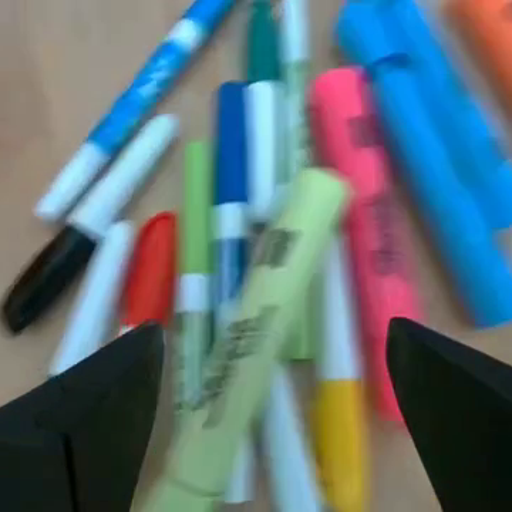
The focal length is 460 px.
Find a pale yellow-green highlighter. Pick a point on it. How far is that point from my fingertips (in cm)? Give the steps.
Where the fingertips would meet: at (271, 335), depth ≈ 10.9 cm
Pale yellow-green highlighter: at (246, 349), depth ≈ 12.6 cm
Forward = object depth − fingertip depth = 12.6 − 10.9 = 1.7 cm
Right of the fingertips ≈ -0.5 cm
Down from the fingertips ≈ 0.7 cm
Total distance = √(forward² + right² + down²) = √(1.7² + (-0.5)² + 0.7²) = 1.9 cm
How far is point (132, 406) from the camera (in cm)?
8.3
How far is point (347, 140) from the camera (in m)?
0.153
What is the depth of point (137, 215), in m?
0.154
